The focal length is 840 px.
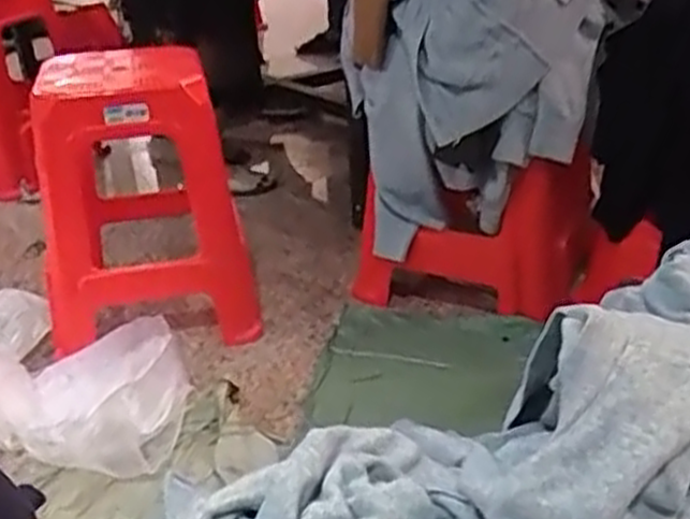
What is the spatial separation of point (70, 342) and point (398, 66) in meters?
0.716

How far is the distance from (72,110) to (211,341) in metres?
0.453

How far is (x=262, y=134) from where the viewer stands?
7.955 ft

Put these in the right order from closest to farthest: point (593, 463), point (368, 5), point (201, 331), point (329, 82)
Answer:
point (593, 463) → point (368, 5) → point (201, 331) → point (329, 82)

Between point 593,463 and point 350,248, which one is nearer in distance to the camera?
point 593,463

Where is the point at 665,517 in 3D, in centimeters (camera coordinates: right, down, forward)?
(22.9, 18.4, 59.1)

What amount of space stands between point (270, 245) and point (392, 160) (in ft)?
1.537

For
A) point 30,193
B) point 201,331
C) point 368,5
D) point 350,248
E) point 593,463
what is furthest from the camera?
point 30,193

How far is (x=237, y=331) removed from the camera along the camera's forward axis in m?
1.409

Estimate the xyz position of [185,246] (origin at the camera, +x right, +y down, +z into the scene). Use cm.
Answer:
(-33.9, -2.7, 180.2)

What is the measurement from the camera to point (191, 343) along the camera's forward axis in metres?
1.467

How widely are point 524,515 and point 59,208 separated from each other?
0.954 metres

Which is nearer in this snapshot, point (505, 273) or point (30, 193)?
point (505, 273)

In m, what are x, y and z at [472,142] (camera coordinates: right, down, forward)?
(0.191, -0.174, 1.257)

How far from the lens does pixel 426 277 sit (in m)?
1.525

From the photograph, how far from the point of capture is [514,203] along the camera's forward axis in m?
1.356

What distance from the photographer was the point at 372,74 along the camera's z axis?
1373 millimetres

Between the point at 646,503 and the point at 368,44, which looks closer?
the point at 646,503

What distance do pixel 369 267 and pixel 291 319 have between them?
0.173 meters

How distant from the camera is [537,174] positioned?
1.312 metres

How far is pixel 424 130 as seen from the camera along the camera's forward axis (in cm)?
132.0

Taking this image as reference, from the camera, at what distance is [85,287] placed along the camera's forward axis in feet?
4.670

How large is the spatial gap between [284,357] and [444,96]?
517 millimetres
